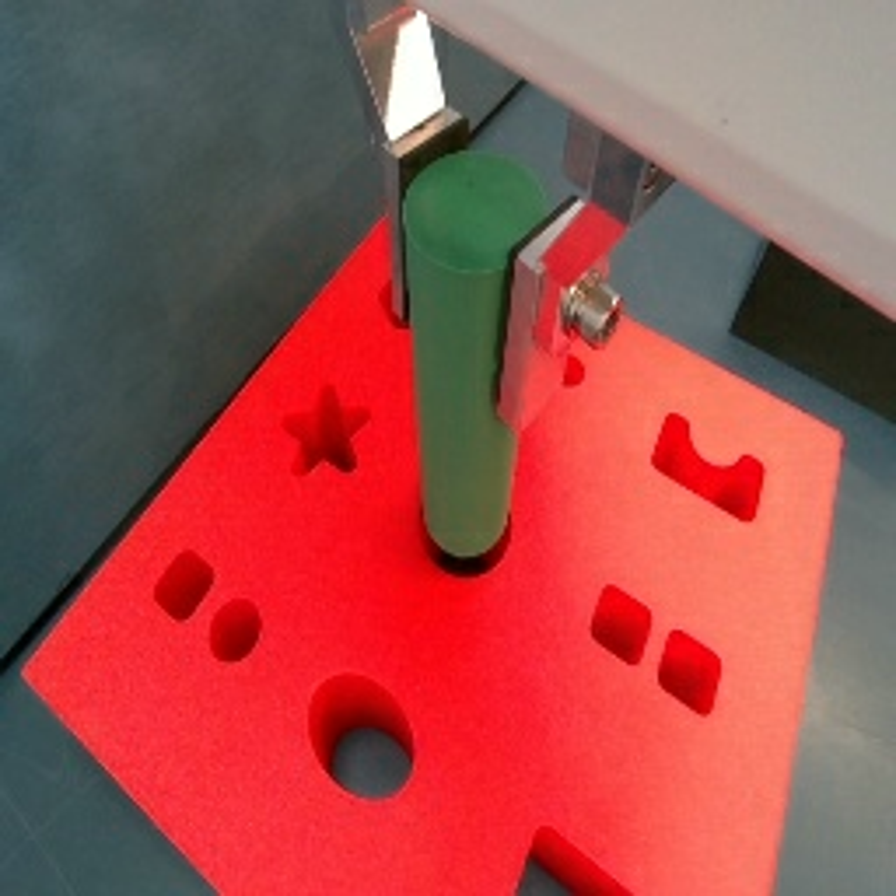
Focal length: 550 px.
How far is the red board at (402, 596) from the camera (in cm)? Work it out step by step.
True size: about 23.5 cm
Edge pixels: (152, 504), (792, 741)
Size in pixels = sqrt((792 - 152)^2 + (741 - 504)^2) = 682 px
Distance = focal length * true size / size in pixels = 550 * 23.5 / 682 = 19.0 cm
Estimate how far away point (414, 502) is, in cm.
21.4
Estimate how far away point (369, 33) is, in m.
0.116
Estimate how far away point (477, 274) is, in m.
0.116
